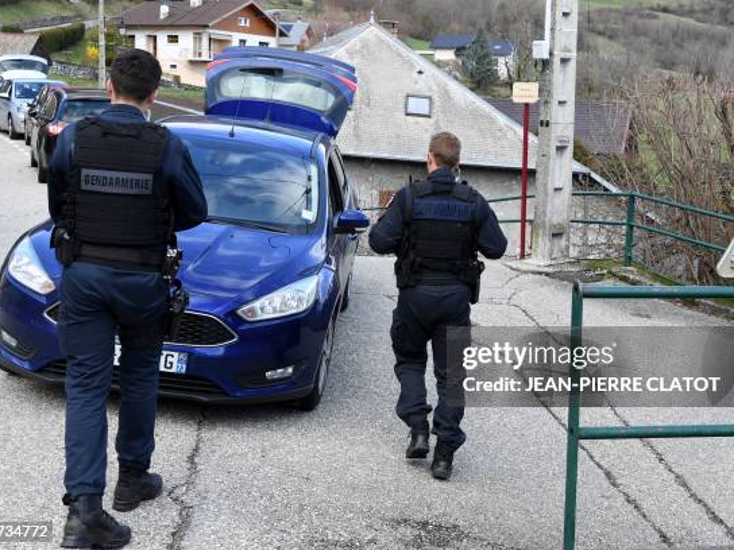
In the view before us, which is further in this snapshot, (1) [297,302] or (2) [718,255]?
(2) [718,255]

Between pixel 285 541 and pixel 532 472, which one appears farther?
pixel 532 472

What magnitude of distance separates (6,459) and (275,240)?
2291 mm

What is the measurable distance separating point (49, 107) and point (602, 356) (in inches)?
745

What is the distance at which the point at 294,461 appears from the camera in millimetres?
5811

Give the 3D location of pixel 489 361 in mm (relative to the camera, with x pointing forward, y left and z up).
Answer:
(5794, -659, -469)

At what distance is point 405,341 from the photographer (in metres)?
5.86

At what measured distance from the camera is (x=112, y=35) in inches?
2892

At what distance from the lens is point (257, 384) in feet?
20.7

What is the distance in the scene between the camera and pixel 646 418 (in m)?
7.03

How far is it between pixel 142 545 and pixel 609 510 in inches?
94.1

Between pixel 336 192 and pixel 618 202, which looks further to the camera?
pixel 618 202

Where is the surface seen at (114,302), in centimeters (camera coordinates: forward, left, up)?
(443, 104, -11)

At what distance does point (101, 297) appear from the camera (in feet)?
14.4

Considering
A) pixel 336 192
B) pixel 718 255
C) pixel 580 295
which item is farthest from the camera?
pixel 718 255

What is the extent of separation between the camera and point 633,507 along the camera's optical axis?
18.3 ft

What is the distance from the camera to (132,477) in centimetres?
494

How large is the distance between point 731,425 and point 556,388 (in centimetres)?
215

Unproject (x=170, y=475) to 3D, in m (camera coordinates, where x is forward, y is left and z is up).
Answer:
(5.44, 0.99, -1.01)

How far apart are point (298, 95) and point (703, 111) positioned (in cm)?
557

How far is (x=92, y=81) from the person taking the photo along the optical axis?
7685 cm

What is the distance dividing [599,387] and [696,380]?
84cm

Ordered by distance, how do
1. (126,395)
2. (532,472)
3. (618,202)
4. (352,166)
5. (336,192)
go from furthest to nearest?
(352,166) → (618,202) → (336,192) → (532,472) → (126,395)
